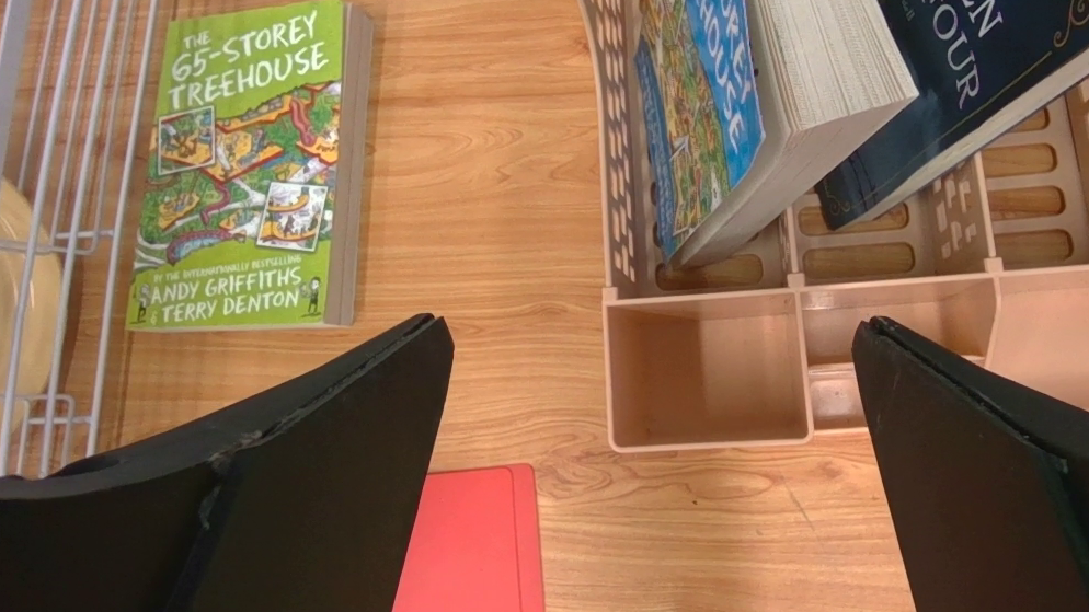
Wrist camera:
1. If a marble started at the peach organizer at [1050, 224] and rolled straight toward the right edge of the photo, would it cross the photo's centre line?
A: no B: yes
A
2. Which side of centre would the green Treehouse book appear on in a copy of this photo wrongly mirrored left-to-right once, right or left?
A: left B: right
B
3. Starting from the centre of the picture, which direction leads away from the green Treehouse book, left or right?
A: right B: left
A
